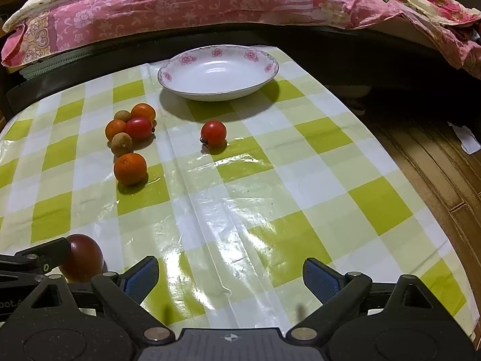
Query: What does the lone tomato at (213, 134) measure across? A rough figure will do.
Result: 28 mm
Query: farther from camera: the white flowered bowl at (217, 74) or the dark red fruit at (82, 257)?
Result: The white flowered bowl
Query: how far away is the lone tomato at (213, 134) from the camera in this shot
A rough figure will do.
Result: 268 mm
